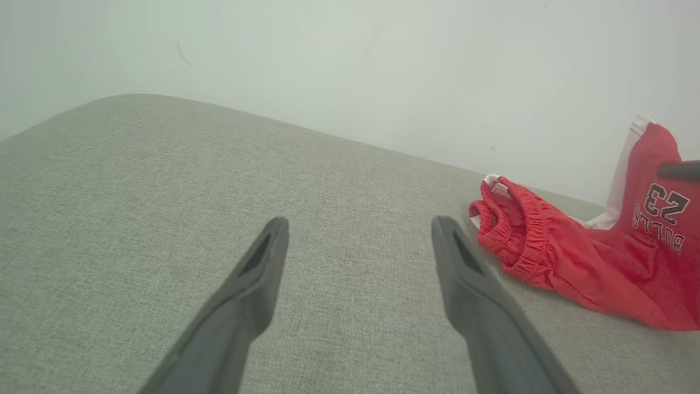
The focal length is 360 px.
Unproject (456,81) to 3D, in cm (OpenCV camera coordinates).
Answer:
(18.9, -20.4, 62.4)

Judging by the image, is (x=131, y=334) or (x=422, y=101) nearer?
(x=131, y=334)

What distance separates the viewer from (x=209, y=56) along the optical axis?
62.6 centimetres

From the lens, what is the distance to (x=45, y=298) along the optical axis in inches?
8.02

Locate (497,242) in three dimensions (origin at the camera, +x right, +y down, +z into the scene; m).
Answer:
(0.130, 0.040, 0.303)

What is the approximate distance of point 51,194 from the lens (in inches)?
10.85

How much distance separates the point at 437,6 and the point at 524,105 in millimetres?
233

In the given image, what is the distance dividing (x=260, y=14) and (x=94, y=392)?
0.579 m

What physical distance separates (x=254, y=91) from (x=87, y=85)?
31.8cm

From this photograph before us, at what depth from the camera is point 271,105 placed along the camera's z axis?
0.663 meters

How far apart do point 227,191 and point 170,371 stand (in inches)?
10.70

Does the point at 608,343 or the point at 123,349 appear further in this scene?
the point at 608,343

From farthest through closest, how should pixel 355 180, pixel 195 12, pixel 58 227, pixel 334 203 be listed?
1. pixel 195 12
2. pixel 355 180
3. pixel 334 203
4. pixel 58 227

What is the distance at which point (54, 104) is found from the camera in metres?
0.680

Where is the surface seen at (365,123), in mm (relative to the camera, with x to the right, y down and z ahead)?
(30, -137, 671)

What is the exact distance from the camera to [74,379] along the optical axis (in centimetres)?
17.5

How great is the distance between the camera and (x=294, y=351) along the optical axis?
0.211m

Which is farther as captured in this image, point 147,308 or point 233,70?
point 233,70

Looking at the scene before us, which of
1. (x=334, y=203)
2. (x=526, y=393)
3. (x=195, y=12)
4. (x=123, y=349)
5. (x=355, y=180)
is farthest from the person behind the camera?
(x=195, y=12)

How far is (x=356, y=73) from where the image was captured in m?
0.629

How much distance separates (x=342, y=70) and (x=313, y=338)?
1.681ft

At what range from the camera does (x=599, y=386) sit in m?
0.236

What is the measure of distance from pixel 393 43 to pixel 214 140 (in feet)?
1.184
